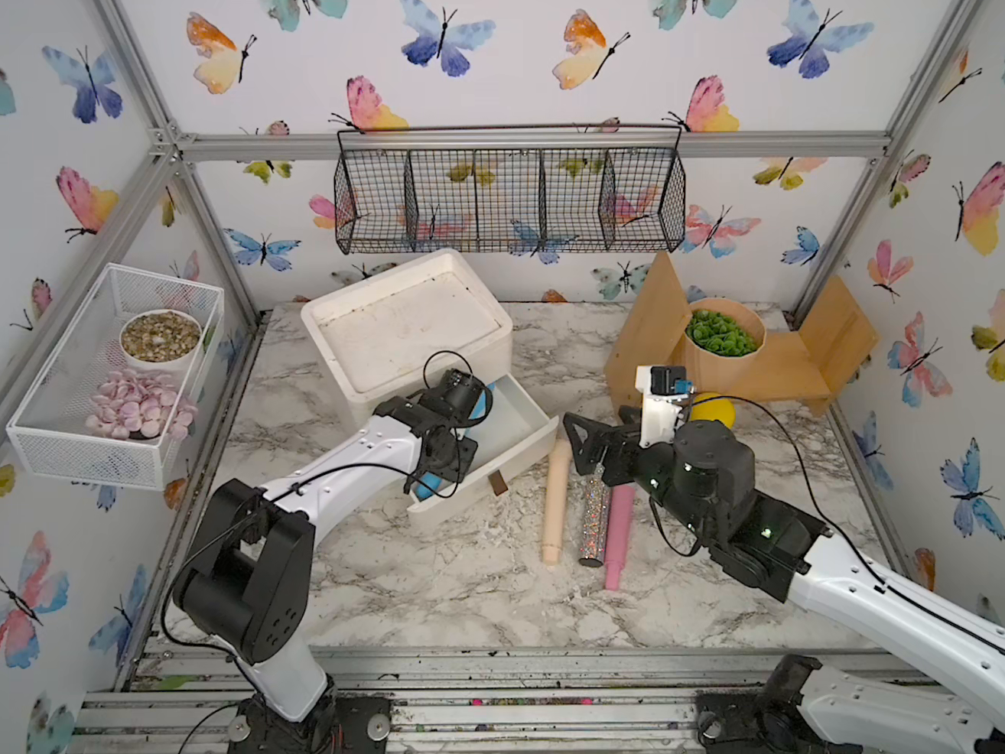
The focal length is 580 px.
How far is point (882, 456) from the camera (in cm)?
101.6
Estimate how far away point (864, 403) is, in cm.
108.0
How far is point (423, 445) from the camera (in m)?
0.637
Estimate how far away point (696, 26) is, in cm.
83.8
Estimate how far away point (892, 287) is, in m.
0.986
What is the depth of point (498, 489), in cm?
85.0
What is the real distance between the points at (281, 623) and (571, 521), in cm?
55.6
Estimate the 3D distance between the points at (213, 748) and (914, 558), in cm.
107.3
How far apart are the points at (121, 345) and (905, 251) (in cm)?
118.2
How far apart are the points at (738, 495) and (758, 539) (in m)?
0.043
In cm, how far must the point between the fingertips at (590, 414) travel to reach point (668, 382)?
14.2
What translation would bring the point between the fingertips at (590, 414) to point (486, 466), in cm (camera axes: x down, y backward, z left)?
8.4, -10.4, 13.4
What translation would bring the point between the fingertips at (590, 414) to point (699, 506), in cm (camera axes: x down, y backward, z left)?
8.2, 15.6, -8.4
